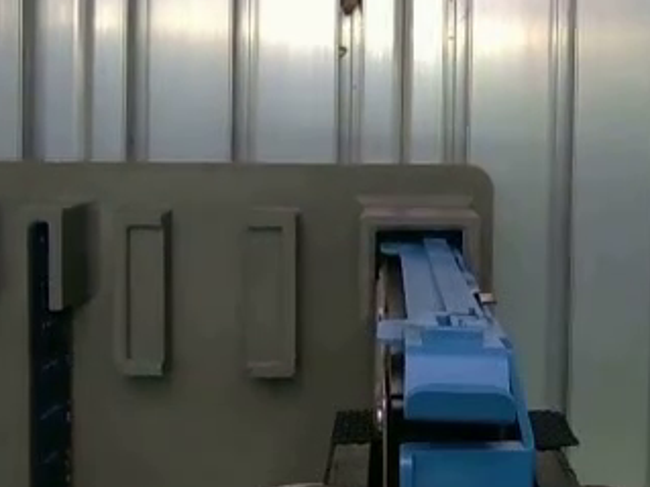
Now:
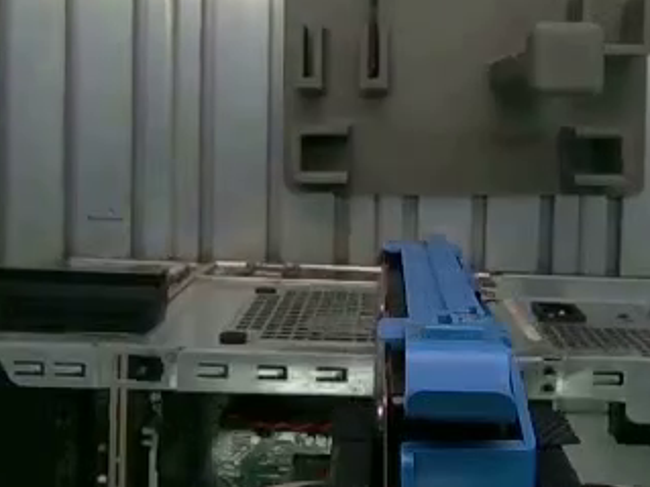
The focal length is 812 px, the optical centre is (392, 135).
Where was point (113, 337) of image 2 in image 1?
out of view
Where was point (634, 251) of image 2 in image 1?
out of view
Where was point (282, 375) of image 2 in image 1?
out of view
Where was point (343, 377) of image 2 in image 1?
out of view
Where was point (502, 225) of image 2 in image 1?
out of view
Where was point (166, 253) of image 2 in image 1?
out of view
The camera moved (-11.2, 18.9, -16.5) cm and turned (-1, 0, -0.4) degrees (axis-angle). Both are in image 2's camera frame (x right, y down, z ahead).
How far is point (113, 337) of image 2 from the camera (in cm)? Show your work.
Match in image 1: out of view, so can't triangulate
Depth ≈ 30.9 cm
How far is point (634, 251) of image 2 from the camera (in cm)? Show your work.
Match in image 1: out of view, so can't triangulate
Depth ≈ 47.5 cm
